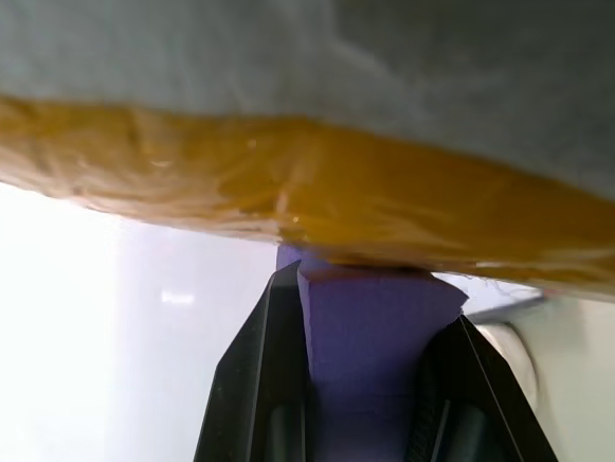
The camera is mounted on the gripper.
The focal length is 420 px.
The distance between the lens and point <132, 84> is 4.7 cm.
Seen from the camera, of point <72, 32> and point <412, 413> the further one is point <412, 413>.
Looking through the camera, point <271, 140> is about 4.9 cm away.
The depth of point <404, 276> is 6.3 cm.
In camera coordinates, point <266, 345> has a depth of 6.4 cm.
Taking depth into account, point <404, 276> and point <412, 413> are 2.7 cm apart.
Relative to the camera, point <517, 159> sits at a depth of 4.9 cm.
